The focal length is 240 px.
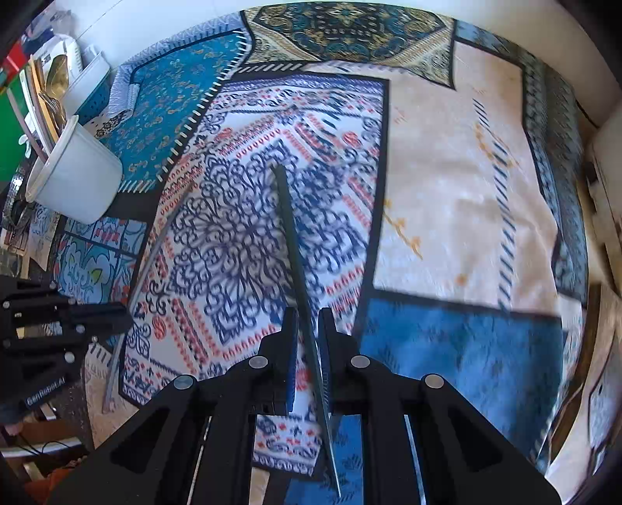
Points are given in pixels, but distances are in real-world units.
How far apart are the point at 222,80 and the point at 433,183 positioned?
0.790ft

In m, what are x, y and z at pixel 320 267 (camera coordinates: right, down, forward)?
(0.009, 0.006, 0.141)

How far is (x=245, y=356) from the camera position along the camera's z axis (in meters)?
0.14

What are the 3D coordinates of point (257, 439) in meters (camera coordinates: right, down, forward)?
(-0.030, 0.118, 0.120)

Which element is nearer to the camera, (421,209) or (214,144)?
(421,209)

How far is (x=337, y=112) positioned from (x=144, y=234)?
18.7 cm

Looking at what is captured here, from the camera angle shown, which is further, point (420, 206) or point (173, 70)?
point (173, 70)

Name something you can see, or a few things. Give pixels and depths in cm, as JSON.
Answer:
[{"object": "grey chopstick", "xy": [163, 233], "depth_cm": 16.3}, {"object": "dark chopstick", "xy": [288, 229], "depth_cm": 14.9}, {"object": "patchwork cloth", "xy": [467, 194], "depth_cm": 13.9}]

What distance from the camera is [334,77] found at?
0.594ft

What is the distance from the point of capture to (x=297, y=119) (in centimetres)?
17.0

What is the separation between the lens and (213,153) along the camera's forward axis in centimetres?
17.1

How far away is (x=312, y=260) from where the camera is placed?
0.14 m

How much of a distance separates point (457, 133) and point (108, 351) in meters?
0.35

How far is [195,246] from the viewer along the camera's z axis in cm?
15.6

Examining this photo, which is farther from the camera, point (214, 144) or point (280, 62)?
point (280, 62)

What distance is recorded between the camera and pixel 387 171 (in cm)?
14.9

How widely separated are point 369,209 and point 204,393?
131 millimetres

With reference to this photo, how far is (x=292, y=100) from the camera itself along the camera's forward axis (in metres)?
0.18
